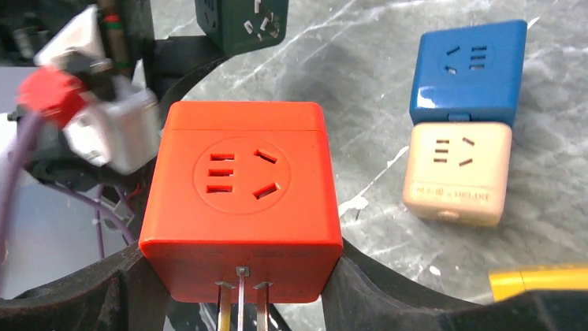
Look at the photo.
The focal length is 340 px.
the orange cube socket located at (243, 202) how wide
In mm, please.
The orange cube socket located at (243, 202): about 57mm.
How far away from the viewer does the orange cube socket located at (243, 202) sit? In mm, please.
Somewhere near 103mm.
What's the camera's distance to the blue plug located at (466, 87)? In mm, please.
Roughly 209mm from the viewpoint.
